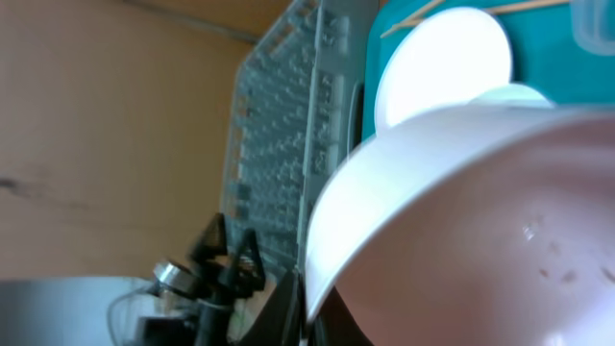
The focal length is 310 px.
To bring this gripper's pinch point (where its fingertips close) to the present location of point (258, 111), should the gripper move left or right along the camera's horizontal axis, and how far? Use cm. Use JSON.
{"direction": "left", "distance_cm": 12.6}

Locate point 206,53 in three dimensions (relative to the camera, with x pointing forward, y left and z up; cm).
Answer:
(102.4, 32.5, 39.0)

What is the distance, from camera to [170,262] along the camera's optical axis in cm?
41.8

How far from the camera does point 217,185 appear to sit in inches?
40.23

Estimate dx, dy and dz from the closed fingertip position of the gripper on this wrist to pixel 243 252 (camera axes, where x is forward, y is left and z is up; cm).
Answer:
(33.9, 8.5, -7.7)

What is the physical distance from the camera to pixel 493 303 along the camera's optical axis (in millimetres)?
132

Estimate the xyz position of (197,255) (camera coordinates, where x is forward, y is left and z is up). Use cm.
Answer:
(49.0, 16.9, -13.2)

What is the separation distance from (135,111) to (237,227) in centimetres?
46.0

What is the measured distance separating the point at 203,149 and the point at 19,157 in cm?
45.8

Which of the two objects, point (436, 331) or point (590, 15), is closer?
point (436, 331)

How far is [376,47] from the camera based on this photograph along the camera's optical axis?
1.565ft

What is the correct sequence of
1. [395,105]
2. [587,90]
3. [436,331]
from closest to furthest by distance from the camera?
[436,331] < [587,90] < [395,105]

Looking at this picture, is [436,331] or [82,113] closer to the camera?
[436,331]

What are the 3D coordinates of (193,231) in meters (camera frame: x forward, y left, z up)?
(0.981, 0.350, -0.187)

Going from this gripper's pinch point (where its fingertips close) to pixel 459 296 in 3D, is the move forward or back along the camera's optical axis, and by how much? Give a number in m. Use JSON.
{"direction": "forward", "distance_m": 0.041}

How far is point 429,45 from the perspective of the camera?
0.375 metres

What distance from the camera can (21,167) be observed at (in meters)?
0.792

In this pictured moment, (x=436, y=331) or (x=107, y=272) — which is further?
(x=107, y=272)

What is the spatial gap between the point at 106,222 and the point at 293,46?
2.311ft

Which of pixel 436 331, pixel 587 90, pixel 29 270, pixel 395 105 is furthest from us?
pixel 29 270

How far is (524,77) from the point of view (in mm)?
288

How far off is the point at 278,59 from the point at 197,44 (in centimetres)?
42.1

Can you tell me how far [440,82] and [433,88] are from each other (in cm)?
1.1

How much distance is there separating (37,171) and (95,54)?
35.5cm

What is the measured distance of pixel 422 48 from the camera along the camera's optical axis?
1.259 feet

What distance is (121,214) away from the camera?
890mm

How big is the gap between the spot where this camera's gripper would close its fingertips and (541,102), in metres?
0.275
